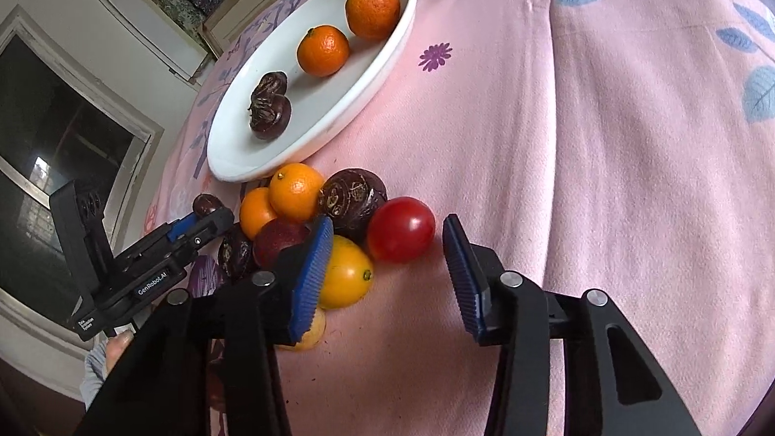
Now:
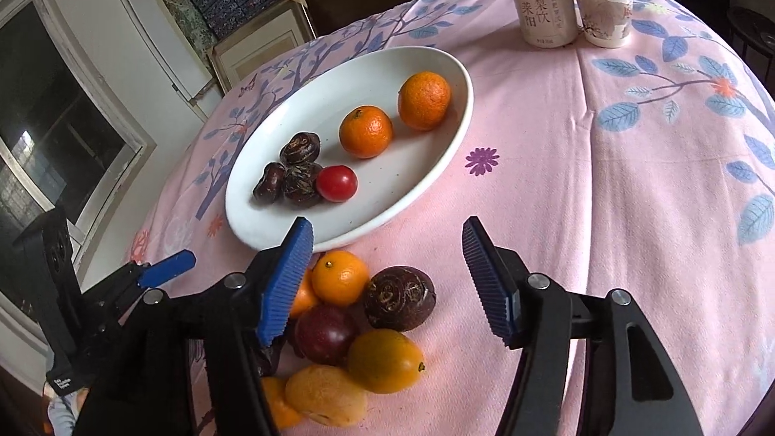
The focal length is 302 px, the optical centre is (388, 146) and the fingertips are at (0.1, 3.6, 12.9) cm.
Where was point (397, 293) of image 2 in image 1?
[342, 195]
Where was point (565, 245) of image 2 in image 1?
[524, 125]
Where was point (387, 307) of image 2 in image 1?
[334, 211]
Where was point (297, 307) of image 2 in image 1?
[256, 226]
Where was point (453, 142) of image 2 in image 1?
[392, 36]
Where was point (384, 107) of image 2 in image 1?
[338, 25]
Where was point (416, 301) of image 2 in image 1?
[361, 201]
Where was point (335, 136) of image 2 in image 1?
[298, 64]
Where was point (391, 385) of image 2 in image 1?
[342, 298]
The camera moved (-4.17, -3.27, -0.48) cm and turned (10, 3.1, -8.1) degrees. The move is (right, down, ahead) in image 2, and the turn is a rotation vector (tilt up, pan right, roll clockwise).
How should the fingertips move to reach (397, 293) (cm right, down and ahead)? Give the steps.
Match in image 1: (342, 195)
Lens distortion: small
Corrected for the turn = (342, 195) rotated by (-10, -3.1, 8.1) degrees = (312, 243)
Disparity in x = 312 - 397 = -85 px
Pixels from centre = 312 - 388 = -76 px
Depth = (focal length * move right - pixels from centre * move ahead) / disparity = (302 * (-4.17) - (-76) * (-0.48)) / (-85) = (-1259.34 - 36.48) / (-85) = -1295.82 / (-85) = 15.2 cm
Right of the camera ≈ 0.5 cm
Down from the camera ≈ 8.1 cm
Offset = (right, down, depth) - fingertips = (0.5, 8.1, 15.2) - (0.1, 3.6, 12.9) = (0.4, 4.5, 2.3) cm
If I closed now, would that point be between the fingertips? no
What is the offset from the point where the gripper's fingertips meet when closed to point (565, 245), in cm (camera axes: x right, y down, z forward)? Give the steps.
Match in image 1: (524, 125)
Lens distortion: too large to triangulate
Depth ≈ 14.1 cm
Right of the camera ≈ 9.9 cm
Down from the camera ≈ 5.5 cm
Offset = (right, down, depth) - fingertips = (9.9, 5.5, 14.1) - (0.1, 3.6, 12.9) = (9.8, 1.9, 1.2) cm
If I closed now, would that point be between the fingertips? no
